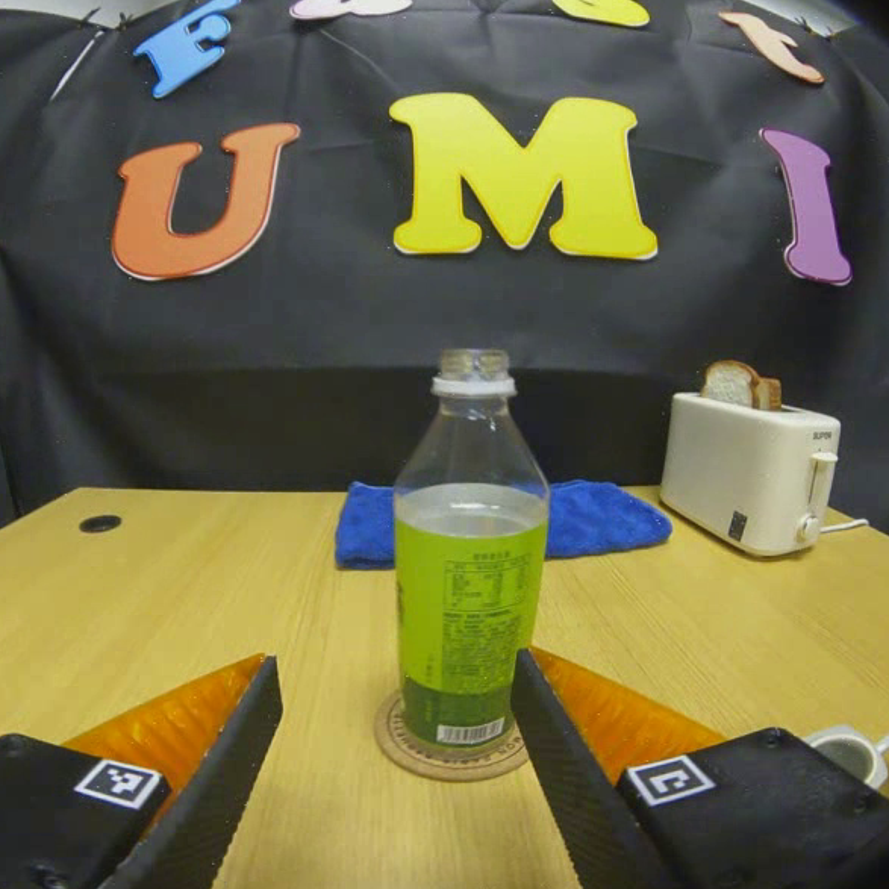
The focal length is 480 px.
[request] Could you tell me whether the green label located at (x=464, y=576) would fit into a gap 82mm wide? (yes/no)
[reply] yes
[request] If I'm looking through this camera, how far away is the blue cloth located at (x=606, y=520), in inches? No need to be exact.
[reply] I'd say 16in.
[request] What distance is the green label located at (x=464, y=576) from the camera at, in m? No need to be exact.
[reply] Close to 0.15m.
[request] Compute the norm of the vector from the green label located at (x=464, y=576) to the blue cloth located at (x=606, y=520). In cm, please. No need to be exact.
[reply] Around 32cm.
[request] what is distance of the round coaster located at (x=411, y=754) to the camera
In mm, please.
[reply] The depth is 176mm.
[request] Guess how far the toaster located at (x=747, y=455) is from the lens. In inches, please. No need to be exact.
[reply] Maybe 14in.
